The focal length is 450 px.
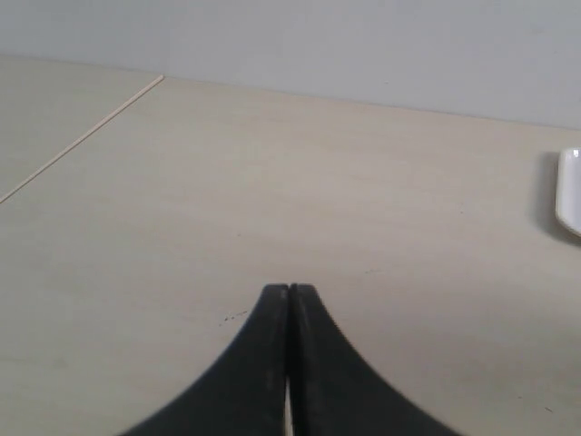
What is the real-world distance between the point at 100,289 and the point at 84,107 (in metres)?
0.35

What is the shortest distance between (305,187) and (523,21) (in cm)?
35.5

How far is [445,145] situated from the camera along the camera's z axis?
56.9cm

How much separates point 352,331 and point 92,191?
30.0cm

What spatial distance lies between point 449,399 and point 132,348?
21.4cm

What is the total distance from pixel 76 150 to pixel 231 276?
0.28 m

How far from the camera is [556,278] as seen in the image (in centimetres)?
38.3

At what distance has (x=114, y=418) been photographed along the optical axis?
0.27 metres

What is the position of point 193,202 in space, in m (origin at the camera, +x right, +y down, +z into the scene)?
(-0.096, 0.004, 0.452)

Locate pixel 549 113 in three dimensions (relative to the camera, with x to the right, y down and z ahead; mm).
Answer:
(360, -115, 622)

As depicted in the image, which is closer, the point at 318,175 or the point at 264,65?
the point at 318,175

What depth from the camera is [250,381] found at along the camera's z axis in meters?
0.07

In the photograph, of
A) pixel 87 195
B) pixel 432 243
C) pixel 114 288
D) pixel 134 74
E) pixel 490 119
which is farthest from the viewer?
pixel 134 74

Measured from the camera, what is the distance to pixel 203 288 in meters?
0.36

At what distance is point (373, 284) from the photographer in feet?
1.21

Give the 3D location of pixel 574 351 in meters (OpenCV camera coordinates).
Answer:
(0.205, 0.110, 0.323)

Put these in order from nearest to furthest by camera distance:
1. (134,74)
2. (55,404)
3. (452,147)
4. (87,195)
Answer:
(55,404) → (87,195) → (452,147) → (134,74)

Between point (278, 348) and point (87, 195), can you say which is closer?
point (278, 348)

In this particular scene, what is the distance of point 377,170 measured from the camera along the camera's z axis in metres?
0.51

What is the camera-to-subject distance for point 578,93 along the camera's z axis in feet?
1.97

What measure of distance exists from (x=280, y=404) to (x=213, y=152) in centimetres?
48.5

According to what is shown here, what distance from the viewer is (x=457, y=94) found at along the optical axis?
2.074 ft

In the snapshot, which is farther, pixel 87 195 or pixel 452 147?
pixel 452 147
